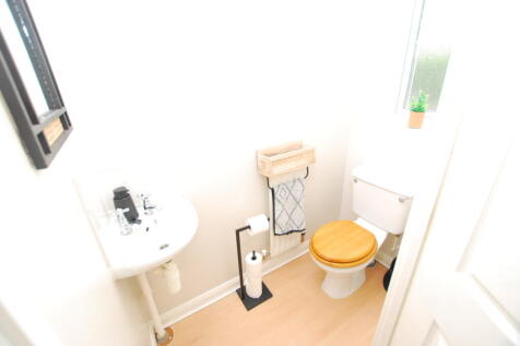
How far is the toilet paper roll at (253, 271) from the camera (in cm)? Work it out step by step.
Edge pixels: (253, 250), (252, 298)
Real span ≈ 32.6 cm
Span in pixels = √((253 − 252)² + (298 − 250)²) = 48 px
Focal length ≈ 220 px
Distance from the camera = focal length × real span ÷ span in pixels = 220 × 32.6 ÷ 48 = 149.4 cm
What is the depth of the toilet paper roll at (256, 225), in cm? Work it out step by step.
Edge pixels: (247, 224), (268, 218)
Real span ≈ 13.4 cm
Span in pixels = √((268 − 247)² + (224 − 218)²) = 22 px
Distance from the camera = focal length × real span ÷ span in pixels = 220 × 13.4 ÷ 22 = 134.0 cm
